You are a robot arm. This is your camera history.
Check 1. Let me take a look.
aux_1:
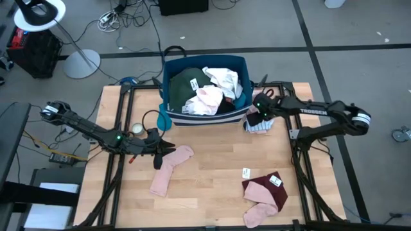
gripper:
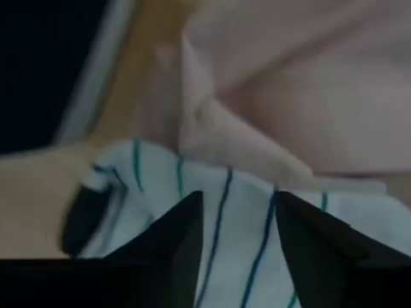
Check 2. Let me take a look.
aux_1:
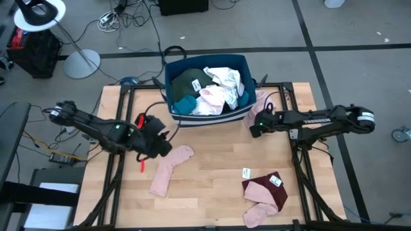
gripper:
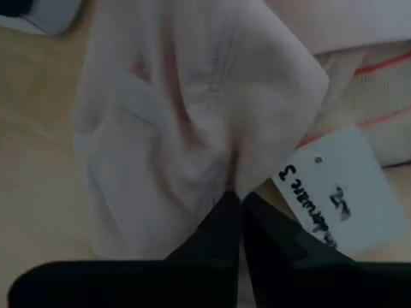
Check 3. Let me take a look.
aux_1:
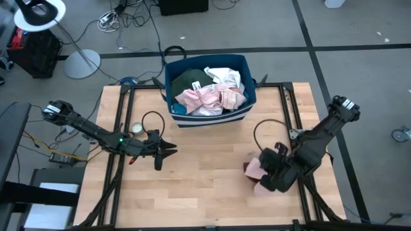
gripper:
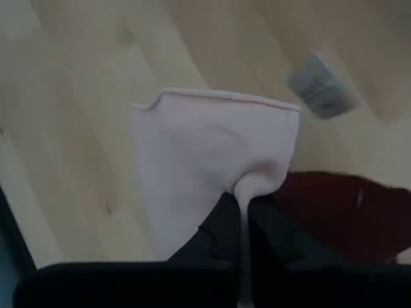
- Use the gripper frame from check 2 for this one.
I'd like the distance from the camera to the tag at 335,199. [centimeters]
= 10.6
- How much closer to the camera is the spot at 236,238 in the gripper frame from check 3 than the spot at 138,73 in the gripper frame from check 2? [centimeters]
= 4.3
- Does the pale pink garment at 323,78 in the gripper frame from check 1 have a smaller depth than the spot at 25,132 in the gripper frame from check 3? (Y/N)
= Y.
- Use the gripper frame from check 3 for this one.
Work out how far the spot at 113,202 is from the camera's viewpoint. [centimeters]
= 28.6
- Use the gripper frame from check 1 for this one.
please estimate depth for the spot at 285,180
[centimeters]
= 12.6
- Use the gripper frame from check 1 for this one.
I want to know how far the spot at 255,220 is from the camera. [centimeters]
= 13.0
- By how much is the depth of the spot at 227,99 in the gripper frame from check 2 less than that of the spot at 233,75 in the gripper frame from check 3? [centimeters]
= 18.1
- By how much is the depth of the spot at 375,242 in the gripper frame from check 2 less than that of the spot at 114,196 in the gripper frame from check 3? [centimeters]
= 17.9
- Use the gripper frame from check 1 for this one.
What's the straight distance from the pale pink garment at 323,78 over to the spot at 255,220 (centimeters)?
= 7.4
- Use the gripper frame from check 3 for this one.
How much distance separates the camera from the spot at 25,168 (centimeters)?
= 29.9
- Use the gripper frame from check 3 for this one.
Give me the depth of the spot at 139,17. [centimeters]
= 30.3
